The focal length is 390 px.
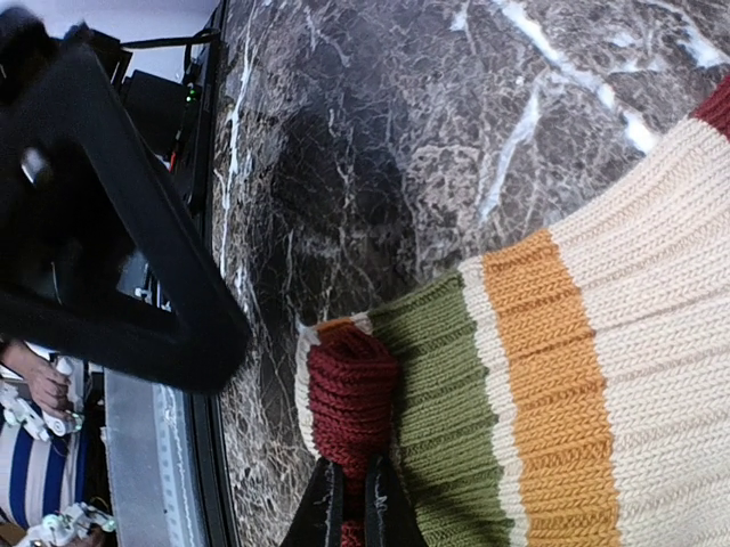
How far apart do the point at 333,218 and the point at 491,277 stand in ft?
0.213

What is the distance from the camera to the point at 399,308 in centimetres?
9.7

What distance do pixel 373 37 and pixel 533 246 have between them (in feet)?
0.345

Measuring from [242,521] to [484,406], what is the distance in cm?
14.0

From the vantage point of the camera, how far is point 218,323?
0.264ft

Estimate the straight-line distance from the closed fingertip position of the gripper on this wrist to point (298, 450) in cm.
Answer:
4.0

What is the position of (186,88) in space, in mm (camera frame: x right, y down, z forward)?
(-133, -147, 266)

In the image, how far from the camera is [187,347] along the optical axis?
0.079 m

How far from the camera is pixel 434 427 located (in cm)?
8.5

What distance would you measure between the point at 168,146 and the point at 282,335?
0.212 metres

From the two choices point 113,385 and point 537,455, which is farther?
point 113,385

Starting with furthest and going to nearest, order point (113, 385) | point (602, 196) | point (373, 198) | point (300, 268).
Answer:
point (113, 385) → point (300, 268) → point (373, 198) → point (602, 196)

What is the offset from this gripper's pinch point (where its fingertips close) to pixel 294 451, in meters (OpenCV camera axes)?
(-0.021, 0.011, 0.035)

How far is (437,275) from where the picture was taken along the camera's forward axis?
9.5 centimetres

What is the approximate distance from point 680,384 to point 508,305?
0.126ft

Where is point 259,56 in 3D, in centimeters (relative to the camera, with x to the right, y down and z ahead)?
(-5.9, -13.7, 21.5)

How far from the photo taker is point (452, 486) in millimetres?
78

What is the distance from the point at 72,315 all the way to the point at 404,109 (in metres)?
0.105

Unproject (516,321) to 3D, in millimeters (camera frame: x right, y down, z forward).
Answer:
(33, 10, 74)

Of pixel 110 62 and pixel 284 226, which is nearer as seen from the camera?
pixel 284 226

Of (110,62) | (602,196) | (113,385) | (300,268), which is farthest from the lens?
(113,385)

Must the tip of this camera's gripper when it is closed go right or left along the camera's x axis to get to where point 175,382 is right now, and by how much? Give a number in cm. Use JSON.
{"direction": "left", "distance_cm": 4.0}

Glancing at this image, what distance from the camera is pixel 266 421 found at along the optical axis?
0.145 metres

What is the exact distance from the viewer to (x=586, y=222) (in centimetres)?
6.6

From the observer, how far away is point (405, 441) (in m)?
0.090

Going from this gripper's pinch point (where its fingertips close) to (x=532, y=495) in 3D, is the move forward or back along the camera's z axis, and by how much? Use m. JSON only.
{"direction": "back", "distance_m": 0.029}

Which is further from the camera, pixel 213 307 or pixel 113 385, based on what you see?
pixel 113 385
